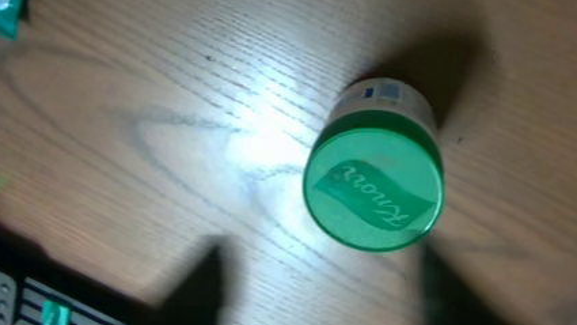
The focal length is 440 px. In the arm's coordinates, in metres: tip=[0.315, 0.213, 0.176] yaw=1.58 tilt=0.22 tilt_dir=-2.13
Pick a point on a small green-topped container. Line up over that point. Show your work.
Small green-topped container: pixel (374, 178)
Going straight down, the gripper lands at: (363, 100)
Gap right in the picture ≈ 0.008 m
Gap up in the picture ≈ -0.028 m
Picture right, in the arm's axes = (cos(yaw), sin(yaw)) = (cos(1.58), sin(1.58)) = (-0.009, 1.000)
Picture up, in the arm's axes = (-sin(yaw), cos(yaw)) = (-1.000, -0.009)
Move = gap right × picture right + gap up × picture up = 0.008 × (-0.009, 1.000) + (-0.028) × (-1.000, -0.009) = (0.028, 0.008) m
Target = tip + move = (0.315, 0.213) + (0.028, 0.008) = (0.343, 0.221) m
Distance to move = √(0.028² + 0.008²) = 0.029 m
Lined up already (within 0.02 m)? 0.029 ≥ 0.02, so no
